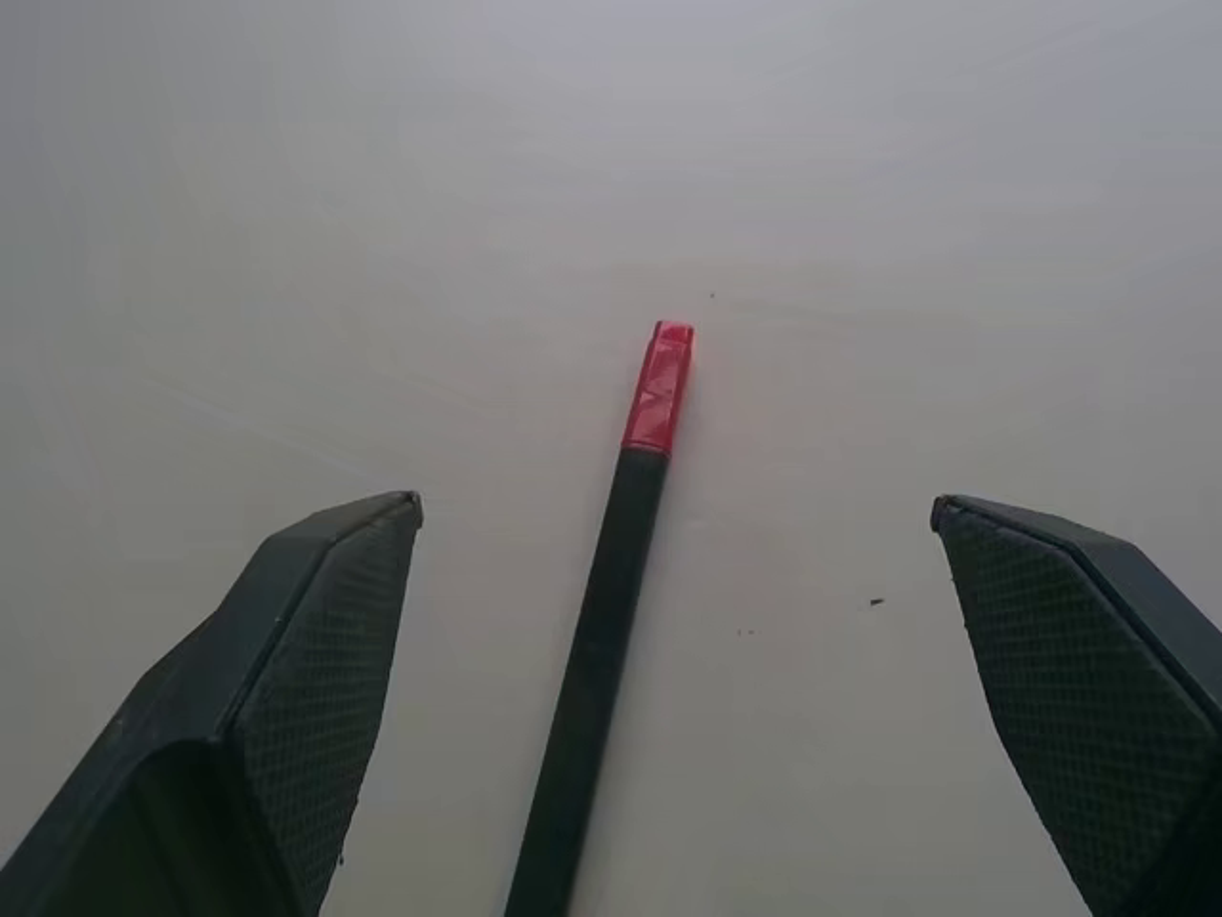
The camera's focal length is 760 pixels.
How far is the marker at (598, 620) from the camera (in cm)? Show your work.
Actual span ≈ 1.0 cm
Endpoints: (579, 616), (631, 628)
Apparent span = √((631 - 579)² + (628 - 616)²) = 53 px
Depth = focal length × actual span / apparent span = 760 × 1.0 / 53 = 14.3 cm
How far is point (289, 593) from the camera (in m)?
0.068
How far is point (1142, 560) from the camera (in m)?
0.074
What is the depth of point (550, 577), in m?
0.155
